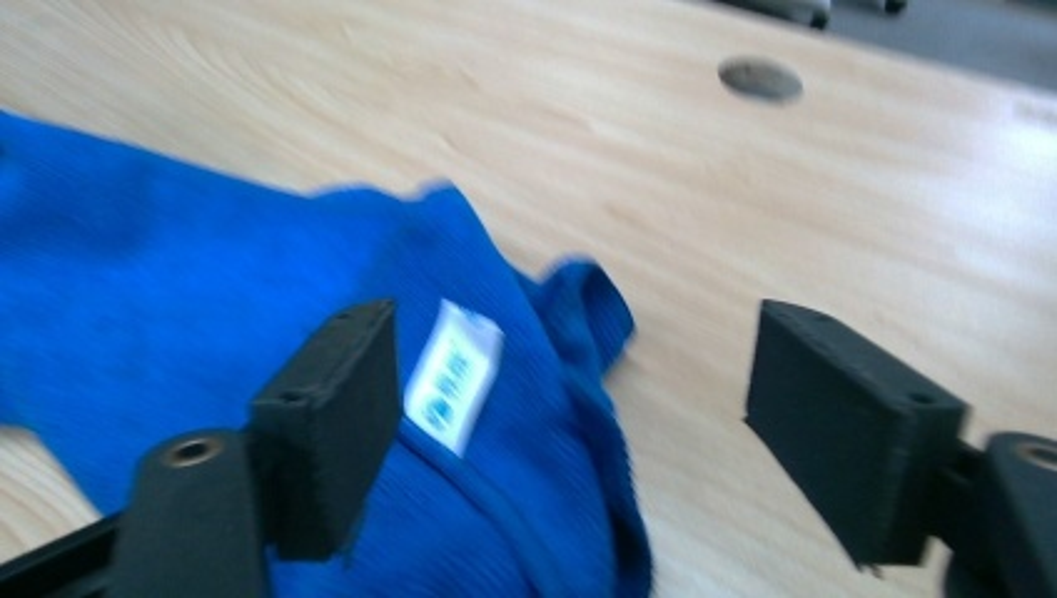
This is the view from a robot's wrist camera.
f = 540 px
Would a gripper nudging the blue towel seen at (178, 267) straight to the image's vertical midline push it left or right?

right

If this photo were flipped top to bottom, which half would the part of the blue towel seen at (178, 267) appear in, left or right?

left

